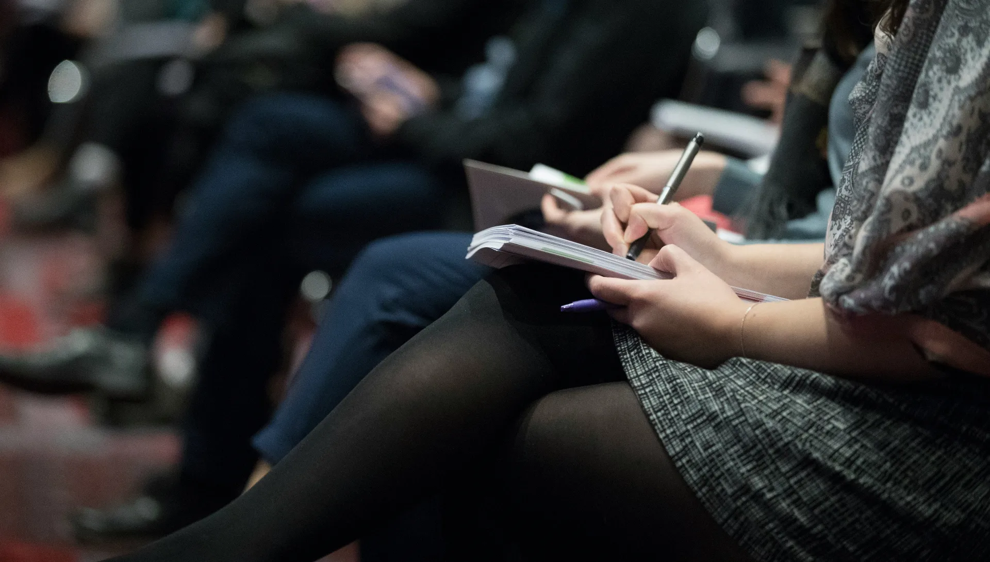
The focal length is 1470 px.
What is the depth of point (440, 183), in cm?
216.0
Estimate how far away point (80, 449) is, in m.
2.173
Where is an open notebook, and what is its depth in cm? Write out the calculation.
Pixel: (568, 254)
Edge pixels: (473, 240), (785, 299)
Apparent size = √((785 - 473)² + (299 - 240)²) = 318 px
Actual size ≈ 24.8 cm
Depth = focal length · actual size / apparent size = 1470 · 24.8 / 318 = 114.6 cm
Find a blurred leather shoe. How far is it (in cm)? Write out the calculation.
Pixel: (148, 513)
Edge pixels: (74, 529), (231, 498)
Apparent size = √((231 - 74)² + (529 - 498)²) = 160 px
Actual size ≈ 20.7 cm
Depth = focal length · actual size / apparent size = 1470 · 20.7 / 160 = 190.2 cm
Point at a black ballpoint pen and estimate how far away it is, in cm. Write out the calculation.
Pixel: (669, 189)
Edge pixels: (631, 258), (701, 134)
Apparent size = √((701 - 631)² + (258 - 134)²) = 142 px
Actual size ≈ 12.8 cm
Depth = focal length · actual size / apparent size = 1470 · 12.8 / 142 = 132.5 cm
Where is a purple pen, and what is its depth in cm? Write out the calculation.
Pixel: (588, 306)
Edge pixels: (560, 308), (621, 307)
Apparent size = √((621 - 560)² + (308 - 307)²) = 61 px
Actual size ≈ 4.8 cm
Depth = focal length · actual size / apparent size = 1470 · 4.8 / 61 = 115.7 cm
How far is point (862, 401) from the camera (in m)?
1.087
